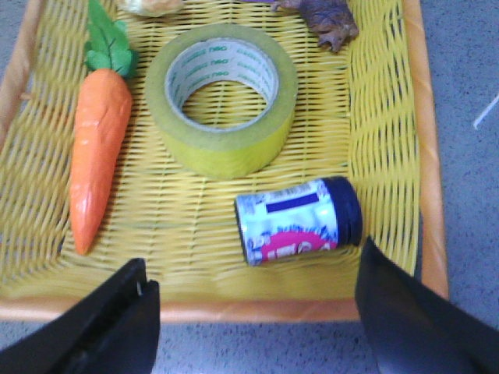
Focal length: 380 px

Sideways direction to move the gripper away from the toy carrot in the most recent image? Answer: Right
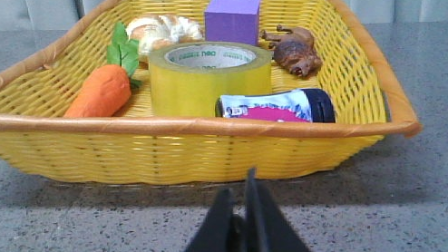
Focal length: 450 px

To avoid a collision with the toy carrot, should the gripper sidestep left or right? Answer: Right
